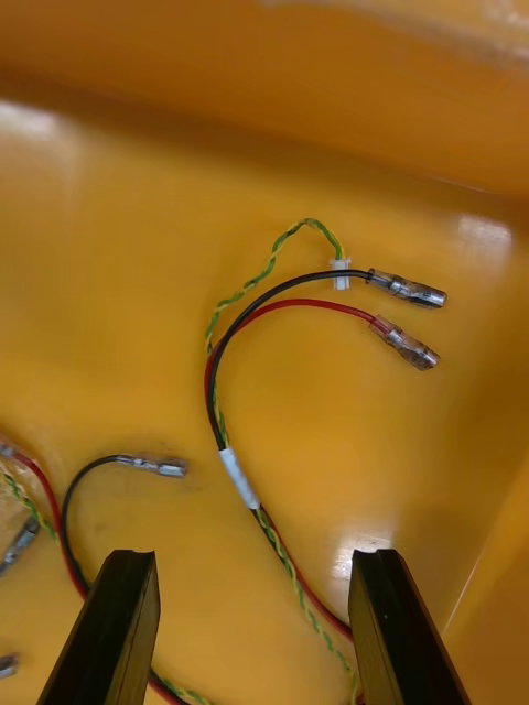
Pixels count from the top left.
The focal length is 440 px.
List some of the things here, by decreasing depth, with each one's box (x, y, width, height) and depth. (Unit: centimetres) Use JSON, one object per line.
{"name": "wire harness", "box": [0, 440, 212, 265], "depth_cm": 16.6}
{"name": "wire harness", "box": [204, 219, 242, 453], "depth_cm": 12.5}

